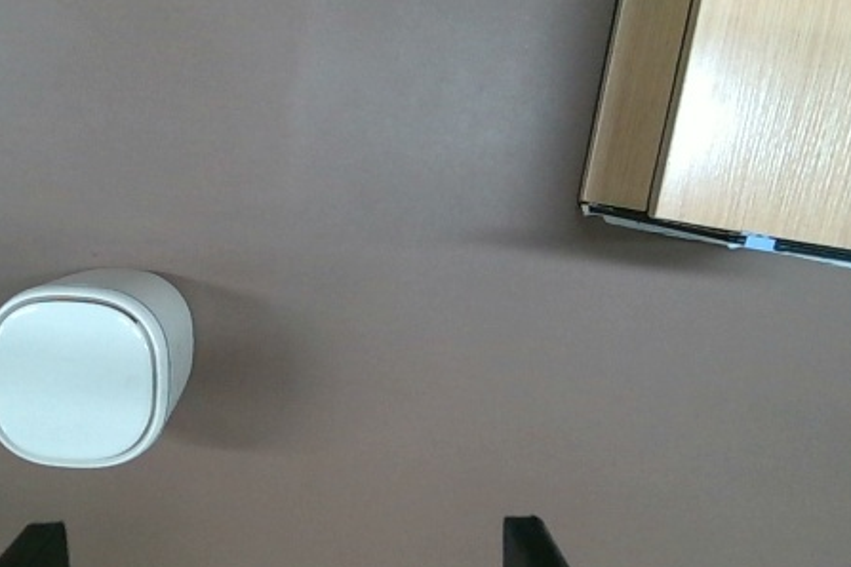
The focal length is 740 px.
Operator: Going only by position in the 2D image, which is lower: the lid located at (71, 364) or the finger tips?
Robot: the finger tips
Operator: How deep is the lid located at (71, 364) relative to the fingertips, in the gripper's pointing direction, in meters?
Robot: 0.351
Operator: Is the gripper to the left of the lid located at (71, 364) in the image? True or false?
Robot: false
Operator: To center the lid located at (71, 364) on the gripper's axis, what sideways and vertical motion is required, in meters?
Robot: 0.180 left; 0.065 down
